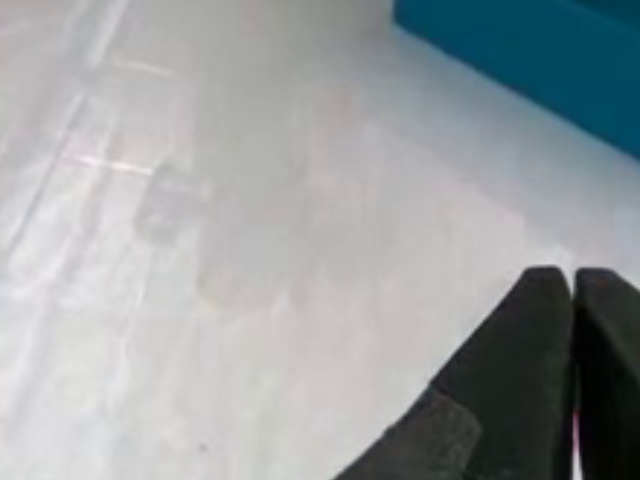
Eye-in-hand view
How far from the camera would you say the spot at pixel <434, 18> is?
Answer: It's roughly 23.6 inches from the lens.
please estimate depth for the spot at pixel <466, 50>
Answer: Around 23.3 inches.
Now find how far the spot at pixel <257, 146> is from the spot at pixel <88, 33>.
Answer: 4.9 inches
Is the spot at pixel <234, 228> more remote from the camera than the spot at pixel <88, 33>? (Y/N)
Answer: N
Is the spot at pixel <257, 146> less than 40 inches from the camera? (Y/N)
Answer: Y
